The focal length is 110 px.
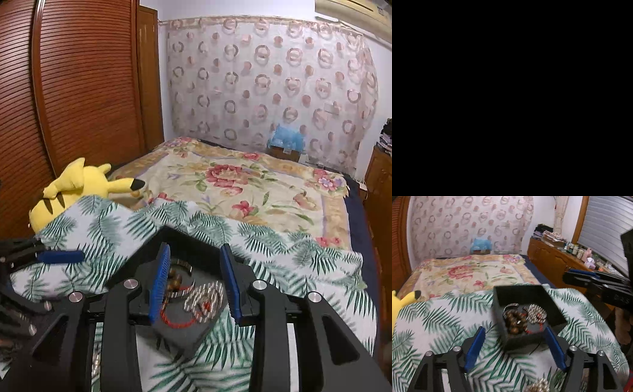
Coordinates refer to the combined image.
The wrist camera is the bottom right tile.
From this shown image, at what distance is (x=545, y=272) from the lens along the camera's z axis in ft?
5.726

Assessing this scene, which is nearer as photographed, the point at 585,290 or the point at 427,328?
the point at 427,328

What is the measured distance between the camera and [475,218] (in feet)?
4.610

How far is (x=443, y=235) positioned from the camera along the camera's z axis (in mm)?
1337

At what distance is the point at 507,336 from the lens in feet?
0.478

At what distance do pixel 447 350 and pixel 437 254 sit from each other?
2034mm

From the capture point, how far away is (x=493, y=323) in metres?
0.222

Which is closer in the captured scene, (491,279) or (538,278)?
(491,279)

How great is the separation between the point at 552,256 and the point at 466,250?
1.514 metres

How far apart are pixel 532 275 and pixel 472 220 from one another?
4.792 ft

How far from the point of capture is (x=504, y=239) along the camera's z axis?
182.7 cm

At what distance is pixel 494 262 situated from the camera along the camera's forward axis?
3.852ft

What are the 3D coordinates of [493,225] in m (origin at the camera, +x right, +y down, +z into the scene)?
(-0.357, -1.248, 1.610)

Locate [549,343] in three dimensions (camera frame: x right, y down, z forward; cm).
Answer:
(3.7, 4.9, 9.2)

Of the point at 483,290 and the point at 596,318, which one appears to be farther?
the point at 483,290

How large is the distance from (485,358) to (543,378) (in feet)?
0.377

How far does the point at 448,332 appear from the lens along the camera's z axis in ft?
0.596
